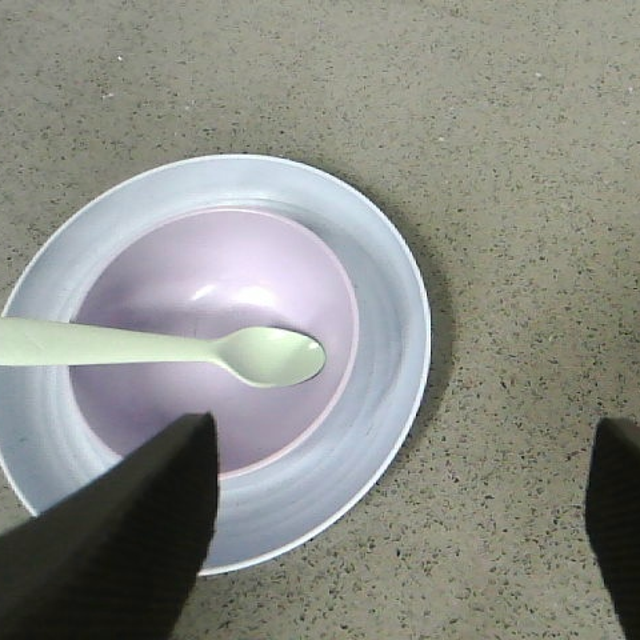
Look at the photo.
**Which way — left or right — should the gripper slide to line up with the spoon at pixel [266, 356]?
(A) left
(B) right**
A

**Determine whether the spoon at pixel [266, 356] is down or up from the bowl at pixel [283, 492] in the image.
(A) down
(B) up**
B

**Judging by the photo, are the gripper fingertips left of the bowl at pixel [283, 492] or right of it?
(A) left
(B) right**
B

